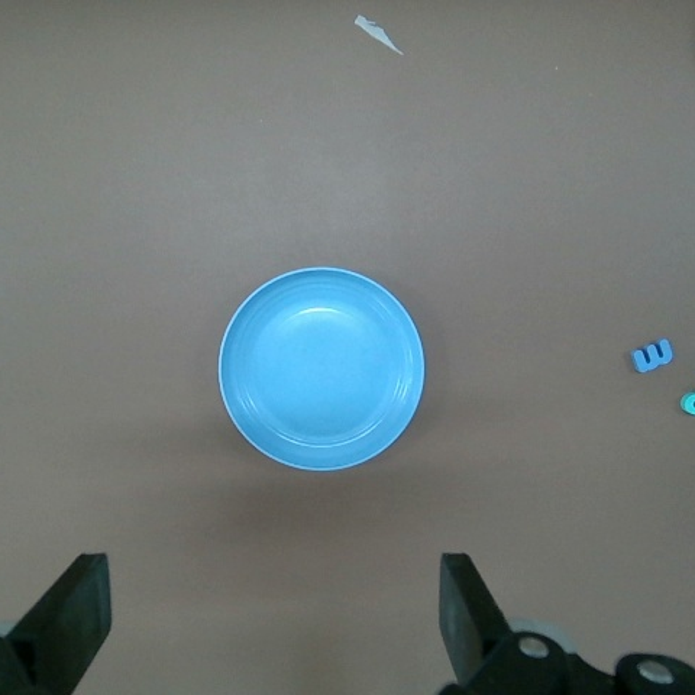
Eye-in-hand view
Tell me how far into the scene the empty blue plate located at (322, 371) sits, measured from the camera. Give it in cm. It's roughly 55.7cm from the lens.
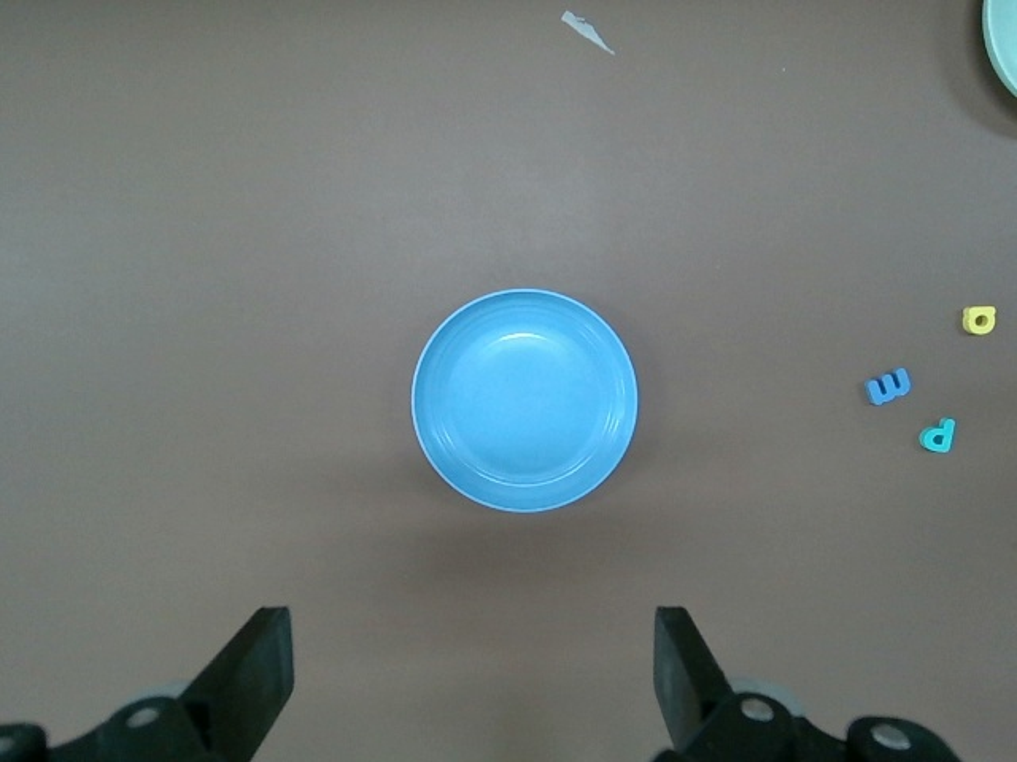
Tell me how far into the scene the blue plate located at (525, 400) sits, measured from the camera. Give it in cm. It's roughly 55.6cm from the lens.
